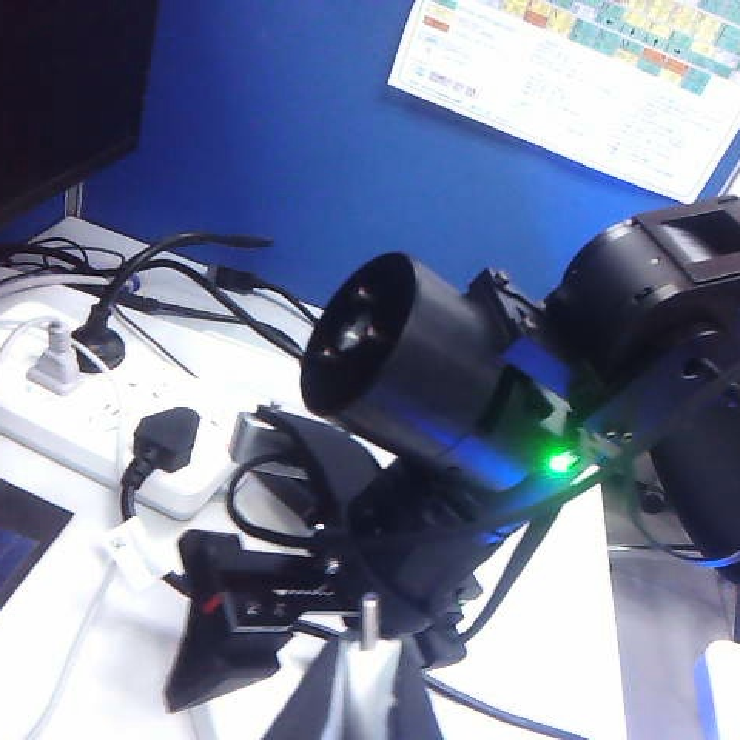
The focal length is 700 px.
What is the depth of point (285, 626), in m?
0.262
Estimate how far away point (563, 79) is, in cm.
59.5
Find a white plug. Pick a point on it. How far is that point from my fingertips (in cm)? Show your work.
Where the fingertips would meet: pixel (367, 652), depth ≈ 9.5 cm
White plug: pixel (54, 370), depth ≈ 42.2 cm
Ahead = object depth − fingertip depth = 42.2 − 9.5 = 32.7 cm
Right of the fingertips ≈ -21.9 cm
Down from the fingertips ≈ -3.9 cm
Total distance = √(ahead² + right² + down²) = √(32.7² + (-21.9)² + (-3.9)²) = 39.5 cm
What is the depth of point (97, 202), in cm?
71.6
